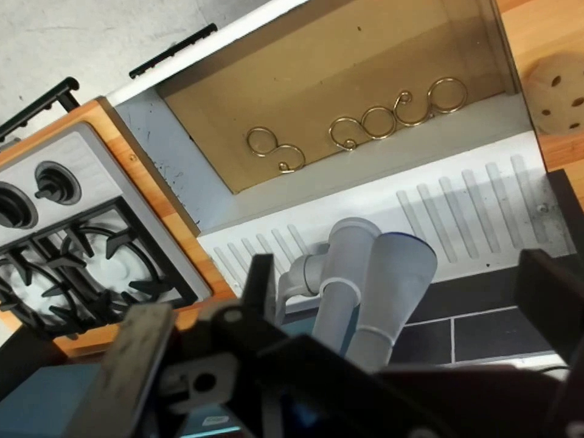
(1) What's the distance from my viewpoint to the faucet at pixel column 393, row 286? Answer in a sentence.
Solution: From where the picture was taken, the faucet at pixel column 393, row 286 is about 24.8 cm away.
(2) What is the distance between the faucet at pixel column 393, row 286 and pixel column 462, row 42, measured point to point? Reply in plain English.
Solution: Straight-line distance, the faucet at pixel column 393, row 286 to pixel column 462, row 42: 26.9 cm.
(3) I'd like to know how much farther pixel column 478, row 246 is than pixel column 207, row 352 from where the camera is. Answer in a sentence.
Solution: Pixel column 478, row 246 is farther from the camera than pixel column 207, row 352 by 27.5 cm.
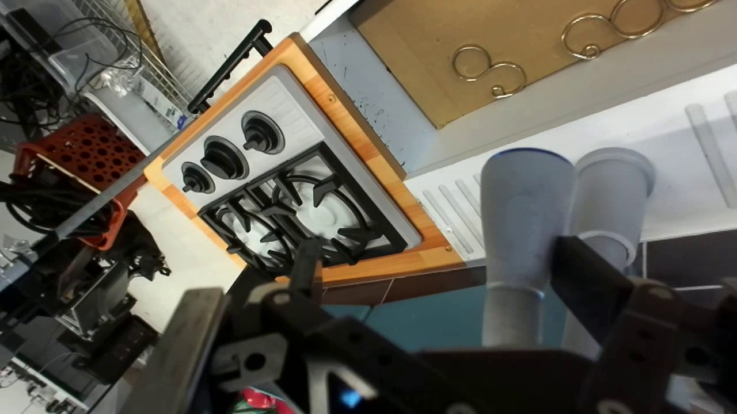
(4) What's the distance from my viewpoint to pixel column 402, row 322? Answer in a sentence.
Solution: From where the picture was taken, pixel column 402, row 322 is about 40.3 cm away.
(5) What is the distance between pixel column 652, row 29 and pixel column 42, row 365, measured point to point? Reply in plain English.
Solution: Straight-line distance, pixel column 652, row 29 to pixel column 42, row 365: 454.1 cm.
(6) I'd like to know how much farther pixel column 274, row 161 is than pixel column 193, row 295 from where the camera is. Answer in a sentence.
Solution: Pixel column 274, row 161 is farther from the camera than pixel column 193, row 295 by 33.5 cm.
